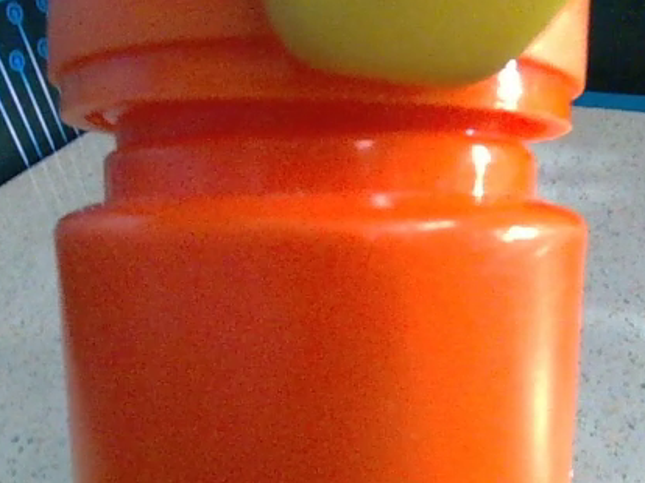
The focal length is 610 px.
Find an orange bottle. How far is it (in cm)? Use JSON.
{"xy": [321, 284], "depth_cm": 4.4}
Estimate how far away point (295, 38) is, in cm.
4.3
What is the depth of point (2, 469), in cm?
31.3
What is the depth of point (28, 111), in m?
0.61
